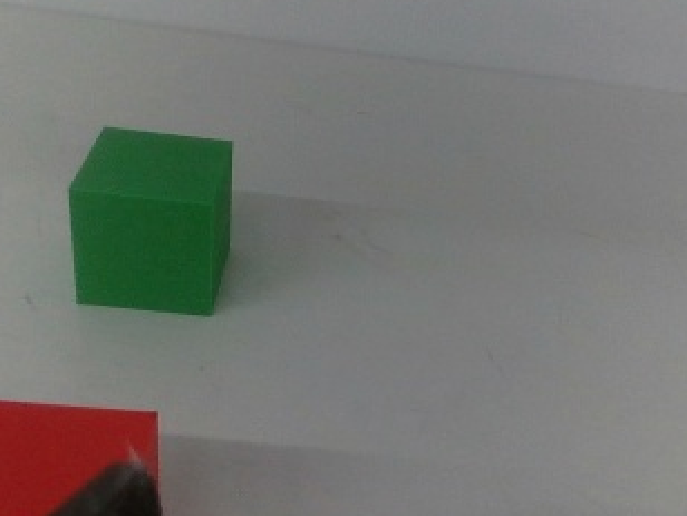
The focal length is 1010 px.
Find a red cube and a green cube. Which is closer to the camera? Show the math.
Red cube: pixel (18, 452), depth ≈ 24.2 cm
Green cube: pixel (152, 182), depth ≈ 36.3 cm
Compare the depths: 24.2 < 36.3
Answer: red cube
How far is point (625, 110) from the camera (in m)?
0.61
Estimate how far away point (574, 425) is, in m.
0.35
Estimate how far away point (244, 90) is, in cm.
56.8
